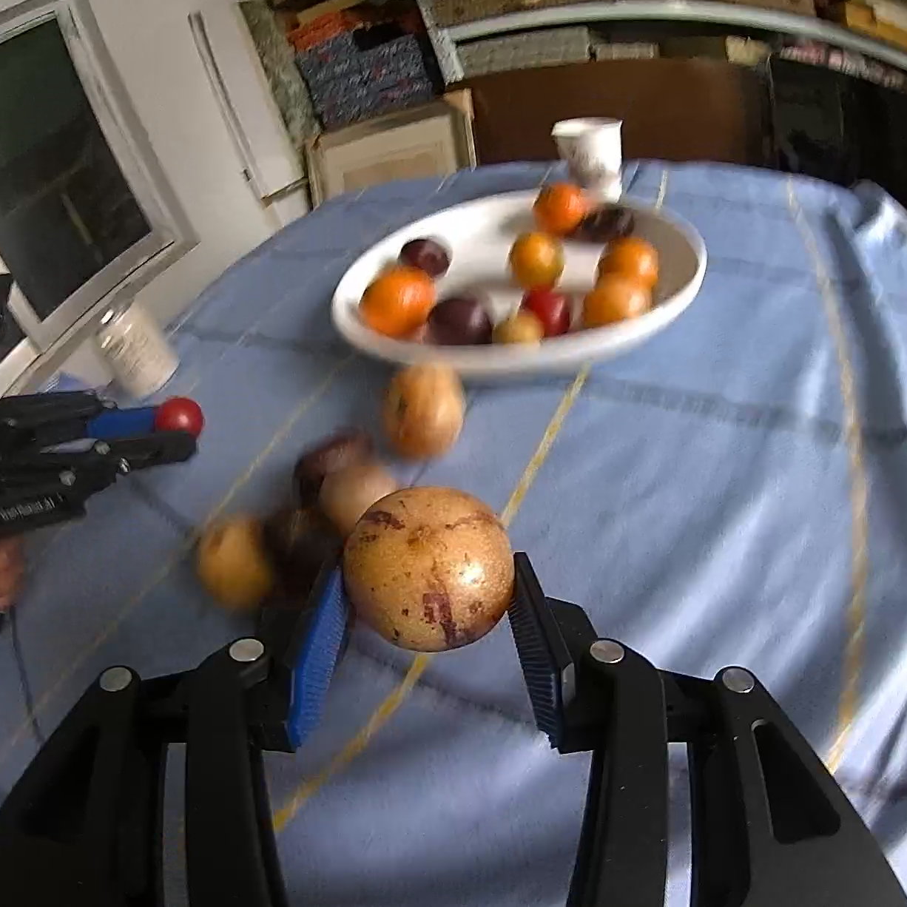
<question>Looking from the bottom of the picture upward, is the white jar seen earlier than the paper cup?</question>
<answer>Yes.</answer>
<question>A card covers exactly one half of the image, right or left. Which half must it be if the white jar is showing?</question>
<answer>Right.</answer>
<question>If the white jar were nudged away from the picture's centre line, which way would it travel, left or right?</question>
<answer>Left.</answer>
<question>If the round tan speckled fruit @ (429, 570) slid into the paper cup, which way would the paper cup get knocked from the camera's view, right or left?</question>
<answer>Right.</answer>
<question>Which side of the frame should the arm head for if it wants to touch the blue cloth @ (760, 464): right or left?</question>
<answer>Right.</answer>
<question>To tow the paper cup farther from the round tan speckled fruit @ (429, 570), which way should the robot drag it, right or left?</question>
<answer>Right.</answer>
